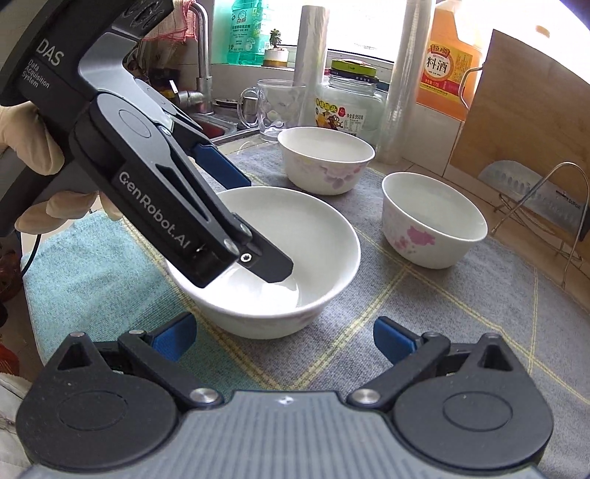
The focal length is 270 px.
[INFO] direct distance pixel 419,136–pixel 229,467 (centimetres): 49.6
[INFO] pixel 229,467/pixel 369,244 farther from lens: pixel 369,244
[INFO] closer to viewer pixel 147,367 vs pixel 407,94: pixel 147,367
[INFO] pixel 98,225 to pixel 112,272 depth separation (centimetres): 3.7
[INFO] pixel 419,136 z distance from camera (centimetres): 40.1
